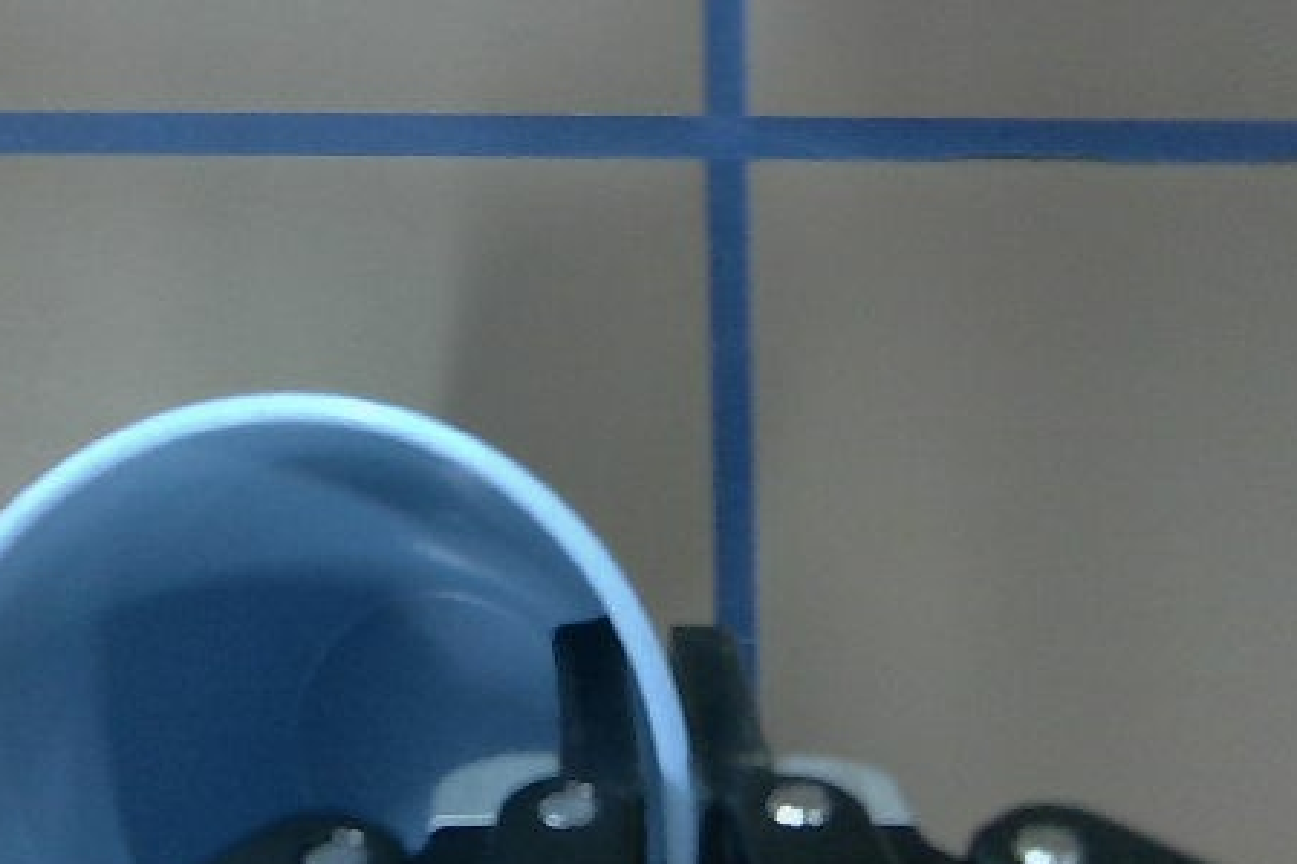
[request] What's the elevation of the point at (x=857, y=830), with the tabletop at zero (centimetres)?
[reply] 18.1
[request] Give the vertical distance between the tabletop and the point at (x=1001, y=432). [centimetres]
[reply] 0.0
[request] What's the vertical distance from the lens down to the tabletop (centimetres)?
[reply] 28.7
